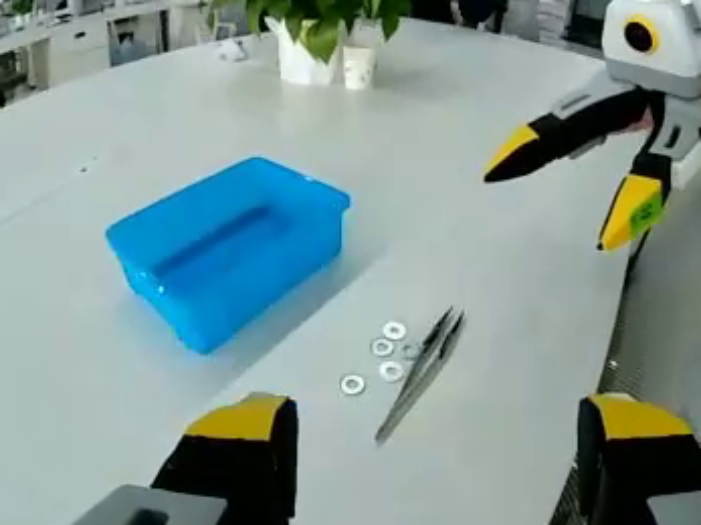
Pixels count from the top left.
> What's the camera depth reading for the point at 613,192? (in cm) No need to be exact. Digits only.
47
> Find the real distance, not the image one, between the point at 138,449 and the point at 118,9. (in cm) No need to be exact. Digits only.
327
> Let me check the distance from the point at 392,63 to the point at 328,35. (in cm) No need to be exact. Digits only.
35
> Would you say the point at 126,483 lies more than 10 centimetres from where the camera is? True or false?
True.
